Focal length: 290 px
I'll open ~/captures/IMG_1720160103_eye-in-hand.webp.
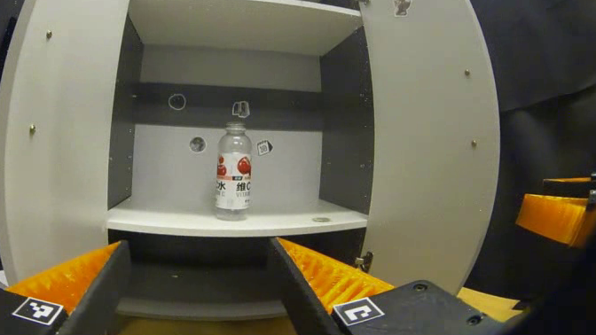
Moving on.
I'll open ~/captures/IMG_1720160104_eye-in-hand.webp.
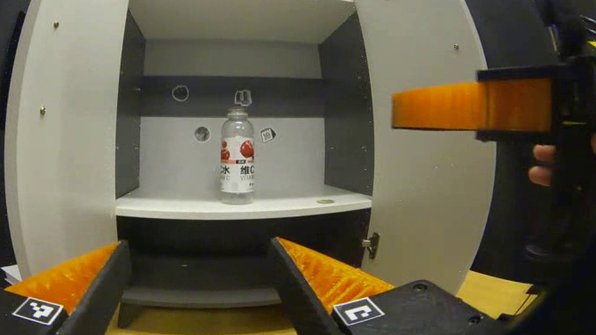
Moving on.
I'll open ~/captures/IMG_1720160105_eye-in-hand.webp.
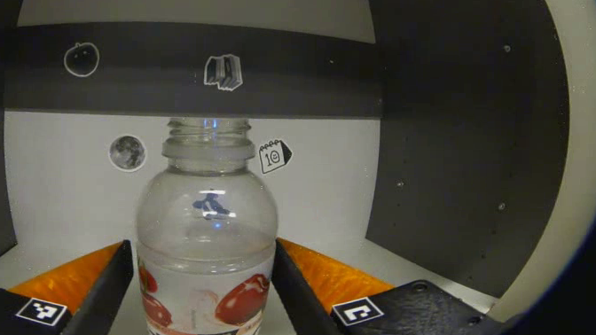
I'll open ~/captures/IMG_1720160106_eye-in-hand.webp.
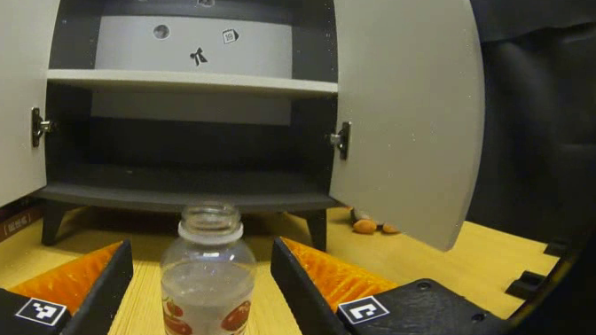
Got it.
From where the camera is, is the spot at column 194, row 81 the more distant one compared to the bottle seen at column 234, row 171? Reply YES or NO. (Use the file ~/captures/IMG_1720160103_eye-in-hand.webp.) YES
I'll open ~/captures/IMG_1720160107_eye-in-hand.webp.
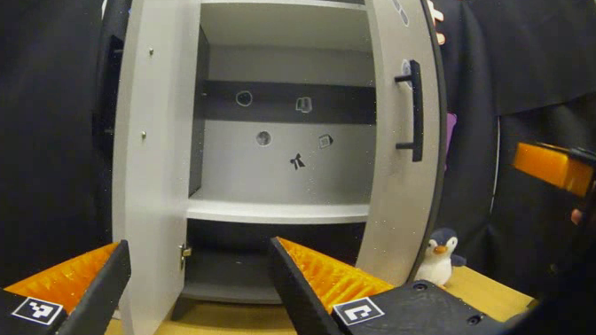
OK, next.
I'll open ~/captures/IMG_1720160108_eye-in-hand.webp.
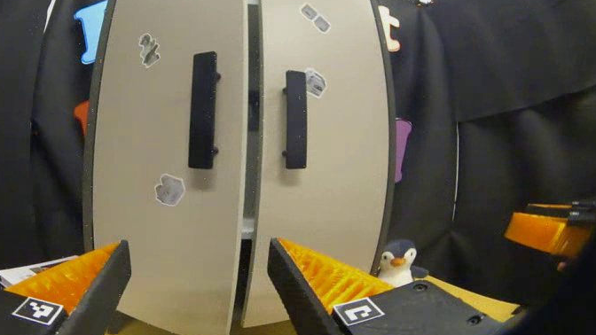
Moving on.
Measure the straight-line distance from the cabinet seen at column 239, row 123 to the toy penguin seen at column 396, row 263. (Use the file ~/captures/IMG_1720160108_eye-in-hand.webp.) It's about 58.1 cm.
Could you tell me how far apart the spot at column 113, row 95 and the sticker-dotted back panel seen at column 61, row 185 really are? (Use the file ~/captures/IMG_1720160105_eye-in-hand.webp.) Estimated: 12.8 cm.
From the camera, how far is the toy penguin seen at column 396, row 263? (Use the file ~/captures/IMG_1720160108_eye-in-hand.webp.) 65.3 cm from the camera.
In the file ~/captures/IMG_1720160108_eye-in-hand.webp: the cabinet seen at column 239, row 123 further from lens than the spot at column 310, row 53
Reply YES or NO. NO
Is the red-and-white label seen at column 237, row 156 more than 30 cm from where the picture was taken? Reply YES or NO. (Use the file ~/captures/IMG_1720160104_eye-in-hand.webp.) YES
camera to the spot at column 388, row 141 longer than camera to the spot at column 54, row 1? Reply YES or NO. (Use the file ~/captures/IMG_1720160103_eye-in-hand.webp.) YES
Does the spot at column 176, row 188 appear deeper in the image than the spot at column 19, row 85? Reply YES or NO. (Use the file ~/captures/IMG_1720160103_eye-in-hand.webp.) YES
